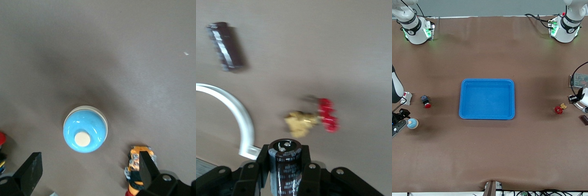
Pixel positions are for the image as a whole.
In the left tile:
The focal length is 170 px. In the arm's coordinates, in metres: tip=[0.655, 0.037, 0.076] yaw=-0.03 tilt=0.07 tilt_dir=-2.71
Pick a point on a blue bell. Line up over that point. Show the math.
Blue bell: at (85, 128)
Where the gripper would land: (94, 136)
Error right in the picture: about -0.011 m
Error up in the picture: about 0.010 m
Picture right, in the arm's axes = (cos(yaw), sin(yaw)) = (cos(-0.03), sin(-0.03)) = (1.000, -0.030)
Picture up, in the arm's axes = (-sin(yaw), cos(yaw)) = (0.030, 1.000)
Move = error right * picture right + error up * picture up = -0.011 * (1.000, -0.030) + 0.010 * (0.030, 1.000) = (-0.011, 0.010) m
New position = tip + move = (0.655, 0.037) + (-0.011, 0.010) = (0.644, 0.047) m
Distance to move = sqrt((-0.011)^2 + 0.010^2) = 0.015 m
Lined up to begin with (within 0.02 m)? 0.015 < 0.02, so yes
